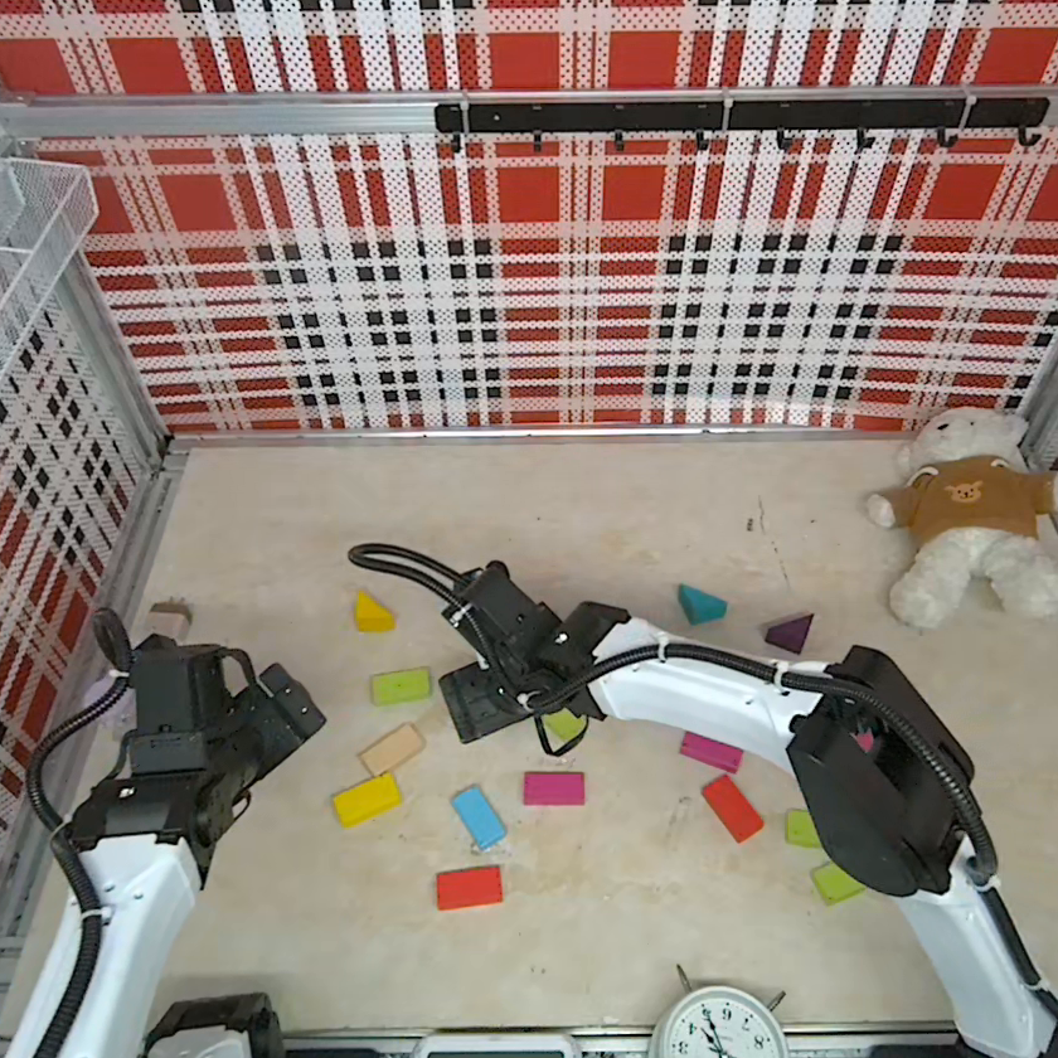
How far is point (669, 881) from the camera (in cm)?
86.7
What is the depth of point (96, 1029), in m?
0.452
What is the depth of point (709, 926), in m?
0.852
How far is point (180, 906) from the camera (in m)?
0.548
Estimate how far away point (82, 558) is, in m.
1.113
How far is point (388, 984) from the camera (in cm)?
82.2
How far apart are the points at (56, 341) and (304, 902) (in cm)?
68.6
